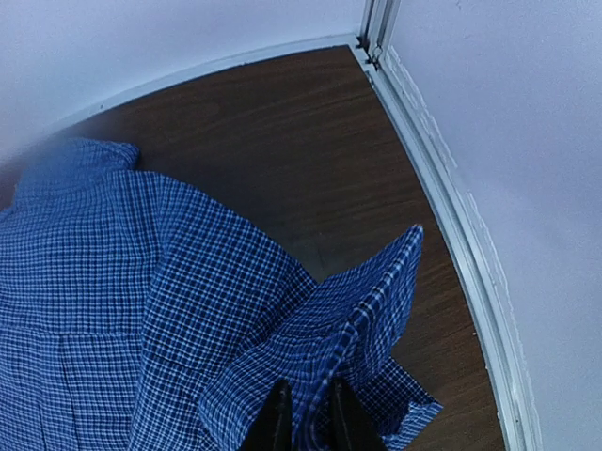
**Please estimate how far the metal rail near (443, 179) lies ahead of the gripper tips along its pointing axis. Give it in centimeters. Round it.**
24

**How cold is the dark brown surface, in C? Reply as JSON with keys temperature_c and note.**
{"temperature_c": null, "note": "can't tell surface temperature from a photo"}

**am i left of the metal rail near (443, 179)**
Yes.

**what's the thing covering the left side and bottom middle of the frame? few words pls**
Blue checked fabric, likely a shirt

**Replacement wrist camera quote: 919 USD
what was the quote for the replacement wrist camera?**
The replacement wrist camera was quoted at 919 USD.

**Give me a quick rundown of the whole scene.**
A crumpled piece of blue checked cloth lies on a dark brown, wood-look surface bordered by pale walls or panels. A light-coloured metallic strip runs along the right edge, and dark gripper tips show at the bottom. The lighting is dim with a bluish cast.

